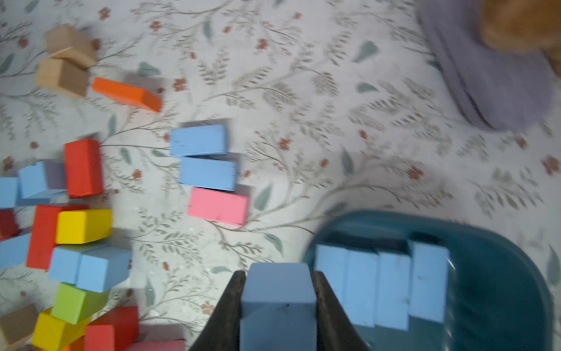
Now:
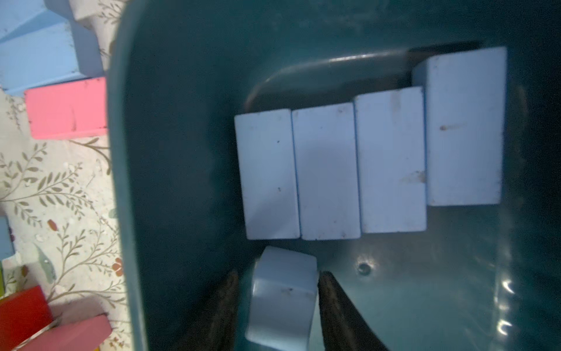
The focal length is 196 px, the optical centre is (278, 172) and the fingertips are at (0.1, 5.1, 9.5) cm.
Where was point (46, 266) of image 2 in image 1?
[149, 293]
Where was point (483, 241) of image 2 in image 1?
[436, 341]
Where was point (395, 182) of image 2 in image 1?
[394, 300]
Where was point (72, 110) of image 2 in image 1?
[220, 208]
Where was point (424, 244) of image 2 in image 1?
[406, 337]
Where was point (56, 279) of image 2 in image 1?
[153, 305]
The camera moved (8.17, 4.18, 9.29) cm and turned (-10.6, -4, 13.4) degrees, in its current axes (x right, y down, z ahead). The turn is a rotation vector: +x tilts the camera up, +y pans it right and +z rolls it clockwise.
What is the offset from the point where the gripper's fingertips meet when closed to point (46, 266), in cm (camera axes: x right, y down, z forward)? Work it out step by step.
In image 1: (149, 293)
Lens distortion: small
Corrected for the turn = (149, 293) rotated by (10.6, 4, -13.4) degrees = (202, 265)
Parallax in x = 202 - 46 = 156 px
Pixels from centre = 202 - 278 = -76 px
Depth = (focal length * move right - pixels from centre * move ahead) / parallax = (196 * 8.17 - (-76) * 9.29) / 156 = (1601.32 - (-706.04)) / 156 = 2307.36 / 156 = 14.8 cm
Right of the camera: about -17.5 cm
Down from the camera: about 6.6 cm
From the fingertips = (right, down, depth) - fingertips = (-17.5, 6.6, 14.8) - (0.1, 5.1, 9.5) = (-17.6, 1.5, 5.3) cm
Between the fingers? no
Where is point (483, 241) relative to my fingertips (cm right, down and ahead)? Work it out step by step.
In image 1: (436, 341)
Lens distortion: small, but non-square pixels can throw off triangulation
Estimated depth: about 9.9 cm
Right of the camera: about 10.4 cm
Down from the camera: about 3.3 cm
From the fingertips = (right, down, depth) - fingertips = (10.4, 3.3, 9.9) - (0.1, 5.1, 9.5) = (10.3, -1.8, 0.4) cm
Between the fingers? no
